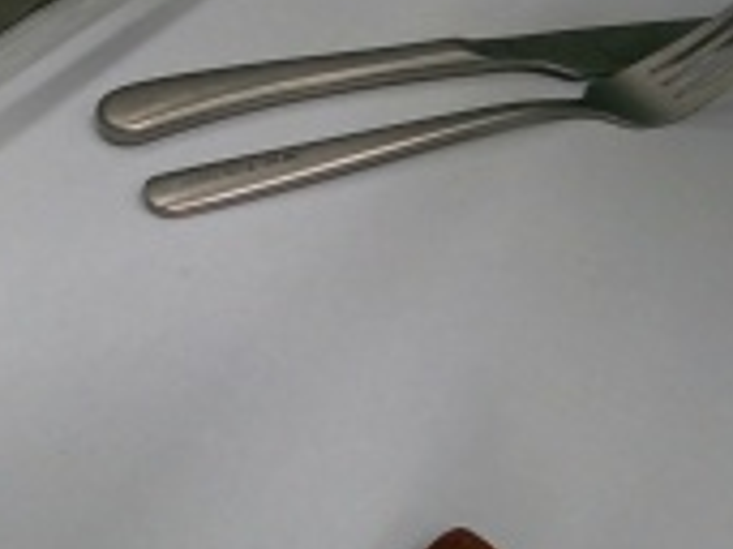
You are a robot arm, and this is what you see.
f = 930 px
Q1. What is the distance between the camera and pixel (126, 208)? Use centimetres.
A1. 21.0 cm

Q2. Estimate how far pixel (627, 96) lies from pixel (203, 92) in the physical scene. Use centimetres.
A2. 12.0 cm

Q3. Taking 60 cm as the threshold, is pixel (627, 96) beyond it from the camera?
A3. no

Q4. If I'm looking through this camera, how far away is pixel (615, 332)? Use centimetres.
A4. 21.3 cm

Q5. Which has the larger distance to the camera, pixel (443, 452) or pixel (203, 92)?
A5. pixel (203, 92)

